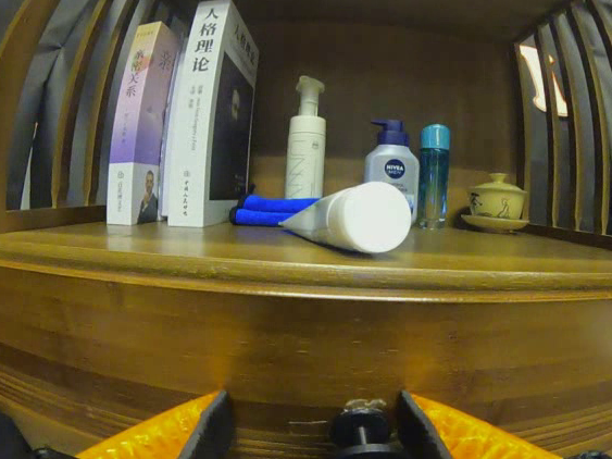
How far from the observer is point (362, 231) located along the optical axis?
0.167m

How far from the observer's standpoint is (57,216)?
26.6 centimetres

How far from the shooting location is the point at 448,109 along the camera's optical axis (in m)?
0.477

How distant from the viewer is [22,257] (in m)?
0.150

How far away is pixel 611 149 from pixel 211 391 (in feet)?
1.380

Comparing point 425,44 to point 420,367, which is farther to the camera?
point 425,44

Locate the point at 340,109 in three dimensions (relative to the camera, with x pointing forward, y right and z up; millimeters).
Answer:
(489, 48, 201)

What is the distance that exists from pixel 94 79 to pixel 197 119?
0.469 feet

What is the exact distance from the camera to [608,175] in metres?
0.268

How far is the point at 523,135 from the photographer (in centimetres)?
45.3

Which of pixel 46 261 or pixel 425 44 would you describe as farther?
pixel 425 44

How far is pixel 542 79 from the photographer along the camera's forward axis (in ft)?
1.230

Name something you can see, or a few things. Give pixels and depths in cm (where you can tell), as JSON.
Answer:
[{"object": "white tube", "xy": [353, 218], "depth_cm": 16.7}, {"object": "lidded cup", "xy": [496, 202], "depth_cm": 37.9}, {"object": "white pump bottle", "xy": [306, 140], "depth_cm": 39.0}, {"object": "small blue-capped pump bottle", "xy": [392, 162], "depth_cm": 37.5}, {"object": "blue cloth", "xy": [271, 207], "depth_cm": 33.7}, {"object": "countertop", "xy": [232, 249]}]

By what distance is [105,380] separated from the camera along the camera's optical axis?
0.142 m

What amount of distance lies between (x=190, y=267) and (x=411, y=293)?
0.092m

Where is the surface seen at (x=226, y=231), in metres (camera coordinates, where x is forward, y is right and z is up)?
(0.269, -0.061, -0.001)

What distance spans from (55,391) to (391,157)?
383 mm

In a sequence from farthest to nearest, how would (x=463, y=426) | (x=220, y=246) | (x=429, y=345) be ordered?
(x=220, y=246) > (x=429, y=345) > (x=463, y=426)
